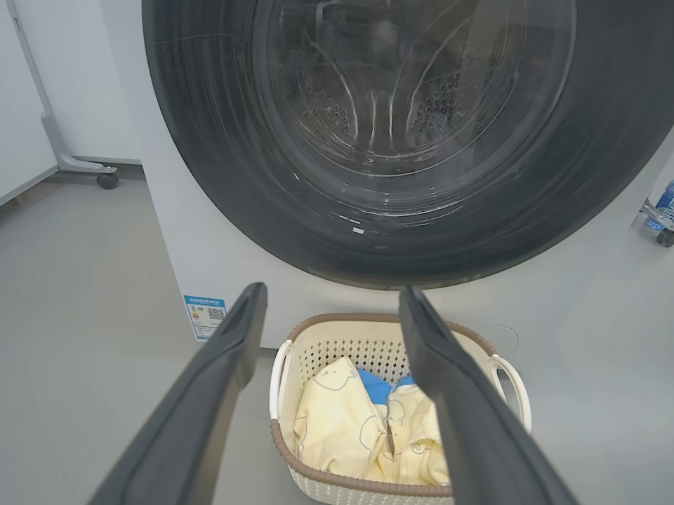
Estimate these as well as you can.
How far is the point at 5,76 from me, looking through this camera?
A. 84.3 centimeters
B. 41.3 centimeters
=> A
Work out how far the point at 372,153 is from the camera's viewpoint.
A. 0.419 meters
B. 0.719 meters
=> A
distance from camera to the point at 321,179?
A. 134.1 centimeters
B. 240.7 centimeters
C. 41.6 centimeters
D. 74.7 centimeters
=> C
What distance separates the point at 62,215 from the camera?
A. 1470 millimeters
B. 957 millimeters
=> B
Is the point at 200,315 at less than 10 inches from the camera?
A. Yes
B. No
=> B
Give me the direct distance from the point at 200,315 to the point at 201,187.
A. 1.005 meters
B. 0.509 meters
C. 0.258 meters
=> C
